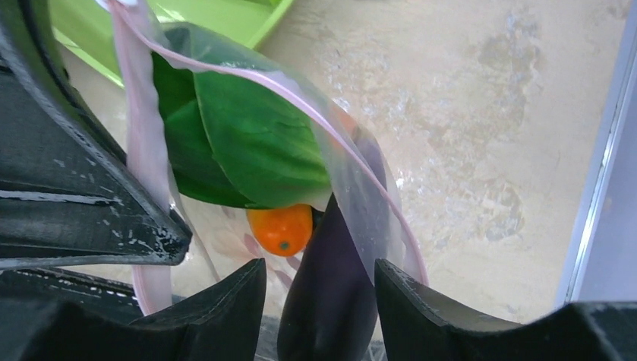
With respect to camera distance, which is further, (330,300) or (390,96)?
(390,96)

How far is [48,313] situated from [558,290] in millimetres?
549

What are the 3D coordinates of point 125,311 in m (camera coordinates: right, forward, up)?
(-0.240, 0.408, -0.162)

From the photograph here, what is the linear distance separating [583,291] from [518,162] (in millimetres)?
220

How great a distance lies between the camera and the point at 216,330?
0.072 meters

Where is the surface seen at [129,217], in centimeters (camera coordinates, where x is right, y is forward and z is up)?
(-7.1, 12.4, -1.4)

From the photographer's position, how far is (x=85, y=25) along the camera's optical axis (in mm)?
399

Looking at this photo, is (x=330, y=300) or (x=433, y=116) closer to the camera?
(x=330, y=300)

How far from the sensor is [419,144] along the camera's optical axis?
0.423 m

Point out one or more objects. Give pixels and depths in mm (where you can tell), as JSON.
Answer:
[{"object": "purple eggplant", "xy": [332, 295], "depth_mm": 144}, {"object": "green bok choy leaf", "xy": [256, 143]}, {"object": "orange", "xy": [282, 228], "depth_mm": 259}]

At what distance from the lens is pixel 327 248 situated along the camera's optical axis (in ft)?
0.501

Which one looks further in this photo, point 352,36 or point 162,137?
point 352,36

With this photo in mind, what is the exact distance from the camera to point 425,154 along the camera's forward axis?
42.3 centimetres

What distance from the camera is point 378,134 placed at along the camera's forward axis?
421mm

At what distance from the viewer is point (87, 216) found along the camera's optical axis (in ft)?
0.390

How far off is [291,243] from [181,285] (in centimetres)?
23.0

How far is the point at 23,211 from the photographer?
4.35 inches

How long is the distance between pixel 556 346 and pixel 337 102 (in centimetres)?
40.0
